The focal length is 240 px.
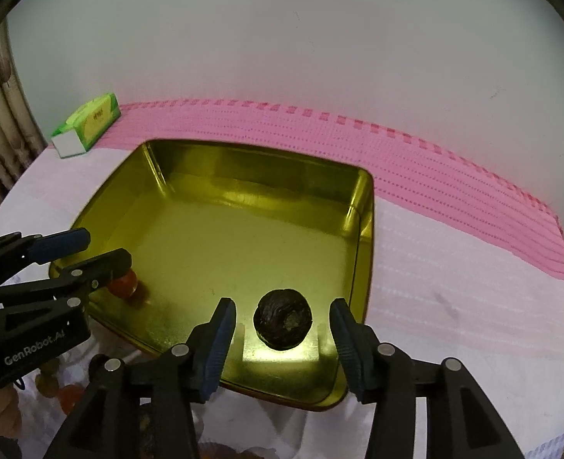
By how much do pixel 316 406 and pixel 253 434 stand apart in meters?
0.07

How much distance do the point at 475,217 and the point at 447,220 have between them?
0.185 feet

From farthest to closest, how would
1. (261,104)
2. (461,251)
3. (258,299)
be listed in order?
(261,104)
(461,251)
(258,299)

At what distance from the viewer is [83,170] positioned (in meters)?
0.28

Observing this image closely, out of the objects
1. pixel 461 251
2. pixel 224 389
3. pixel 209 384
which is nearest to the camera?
pixel 209 384

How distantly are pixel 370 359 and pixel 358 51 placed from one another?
0.34 meters

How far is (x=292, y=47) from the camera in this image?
270 mm

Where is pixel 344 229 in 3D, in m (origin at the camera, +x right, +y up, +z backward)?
(0.056, 0.001, -0.210)

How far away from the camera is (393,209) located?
0.22 metres

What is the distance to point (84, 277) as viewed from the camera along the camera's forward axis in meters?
0.10

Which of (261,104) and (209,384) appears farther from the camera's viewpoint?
(261,104)

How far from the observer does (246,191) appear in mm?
234

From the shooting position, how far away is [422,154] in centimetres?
28.3

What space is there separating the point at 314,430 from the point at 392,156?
304mm

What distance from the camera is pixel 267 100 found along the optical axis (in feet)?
1.15

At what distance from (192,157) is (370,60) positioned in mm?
265

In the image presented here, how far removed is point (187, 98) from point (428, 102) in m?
0.41

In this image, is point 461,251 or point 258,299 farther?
point 461,251

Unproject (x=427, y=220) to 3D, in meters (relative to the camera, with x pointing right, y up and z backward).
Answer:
(0.154, 0.012, -0.219)

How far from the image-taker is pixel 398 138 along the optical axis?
30.3 centimetres

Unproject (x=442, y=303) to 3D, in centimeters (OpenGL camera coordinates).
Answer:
(13.9, -6.2, -16.5)

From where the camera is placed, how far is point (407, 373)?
0.06 meters
